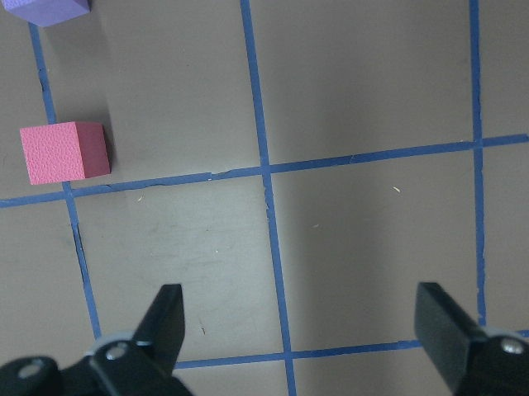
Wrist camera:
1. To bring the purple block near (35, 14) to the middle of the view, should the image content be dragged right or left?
right
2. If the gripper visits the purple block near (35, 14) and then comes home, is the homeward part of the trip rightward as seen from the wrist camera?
yes
